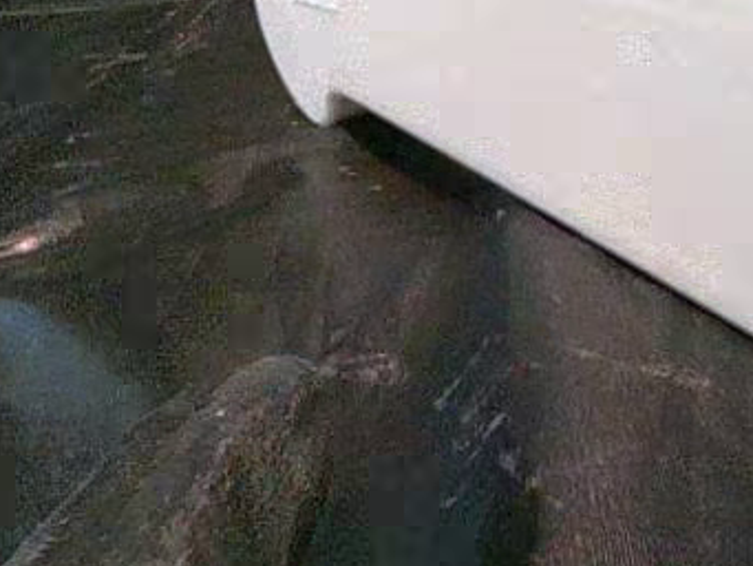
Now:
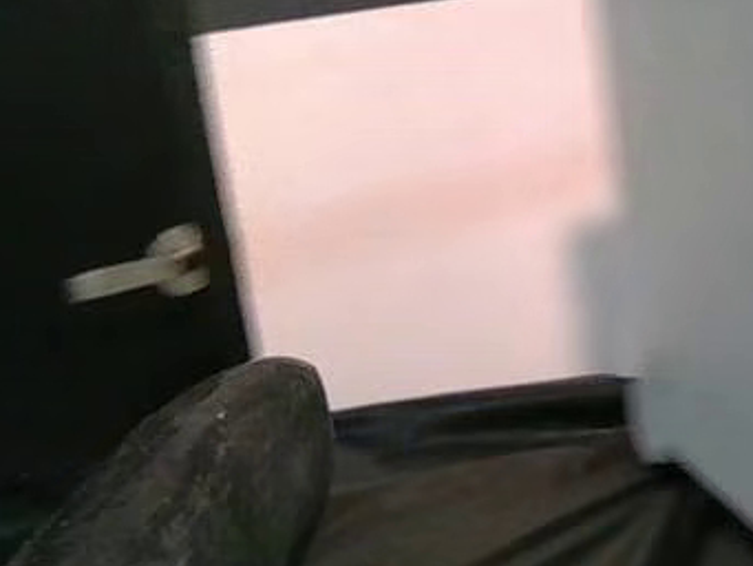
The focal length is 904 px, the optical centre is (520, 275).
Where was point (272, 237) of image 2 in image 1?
out of view
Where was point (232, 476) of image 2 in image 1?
on the gripper
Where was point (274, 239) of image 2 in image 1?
out of view
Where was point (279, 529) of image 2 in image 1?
on the gripper
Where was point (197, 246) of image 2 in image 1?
out of view
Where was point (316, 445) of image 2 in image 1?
on the gripper
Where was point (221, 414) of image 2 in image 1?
on the gripper
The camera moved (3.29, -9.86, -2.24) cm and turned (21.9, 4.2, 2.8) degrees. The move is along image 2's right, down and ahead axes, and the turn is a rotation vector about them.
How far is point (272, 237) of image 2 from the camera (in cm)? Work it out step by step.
In image 1: out of view, so can't triangulate
Depth by eye ~ 74.1 cm
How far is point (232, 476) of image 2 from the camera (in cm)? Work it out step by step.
In image 1: it moves with the camera, so can't triangulate
Depth by eye ~ 7.5 cm
